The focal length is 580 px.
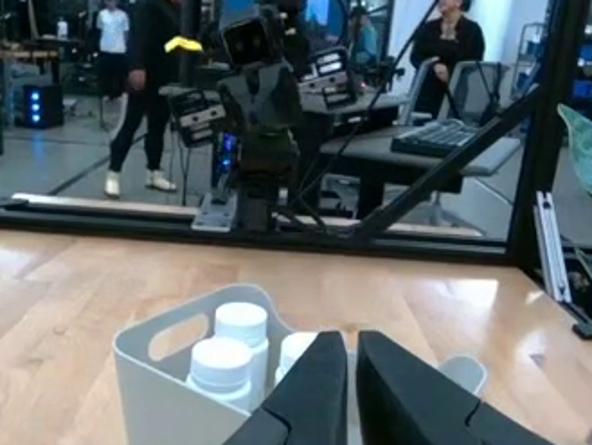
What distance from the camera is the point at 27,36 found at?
4167 mm

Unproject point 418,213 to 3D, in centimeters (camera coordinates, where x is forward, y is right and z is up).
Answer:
(99.1, 20.7, 1.4)

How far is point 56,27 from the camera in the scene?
4237mm

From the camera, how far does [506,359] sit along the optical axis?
53.9cm

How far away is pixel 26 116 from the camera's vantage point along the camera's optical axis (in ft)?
13.92

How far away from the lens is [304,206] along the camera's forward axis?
32.93 inches

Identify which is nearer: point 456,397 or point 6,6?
point 456,397

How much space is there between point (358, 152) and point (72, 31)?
372.4cm

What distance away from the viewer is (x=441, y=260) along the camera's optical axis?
813 mm

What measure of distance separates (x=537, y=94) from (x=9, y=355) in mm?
679

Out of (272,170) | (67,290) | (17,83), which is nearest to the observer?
(67,290)

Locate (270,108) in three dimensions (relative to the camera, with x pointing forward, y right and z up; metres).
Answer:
(0.570, -0.025, 0.109)

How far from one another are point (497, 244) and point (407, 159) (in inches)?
14.95

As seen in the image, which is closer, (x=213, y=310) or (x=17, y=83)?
(x=213, y=310)

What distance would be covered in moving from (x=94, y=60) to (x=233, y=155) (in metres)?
4.07

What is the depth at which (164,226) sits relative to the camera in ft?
2.62

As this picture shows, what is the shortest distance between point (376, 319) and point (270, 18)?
322mm

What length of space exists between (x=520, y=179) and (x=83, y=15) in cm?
416.6

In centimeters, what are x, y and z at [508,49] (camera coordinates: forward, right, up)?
(376.7, 135.6, 110.1)

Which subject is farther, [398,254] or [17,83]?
[17,83]

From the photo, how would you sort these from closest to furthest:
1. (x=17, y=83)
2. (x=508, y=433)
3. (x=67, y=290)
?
(x=508, y=433), (x=67, y=290), (x=17, y=83)

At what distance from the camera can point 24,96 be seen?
13.751 ft

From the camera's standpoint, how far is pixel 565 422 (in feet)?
1.45
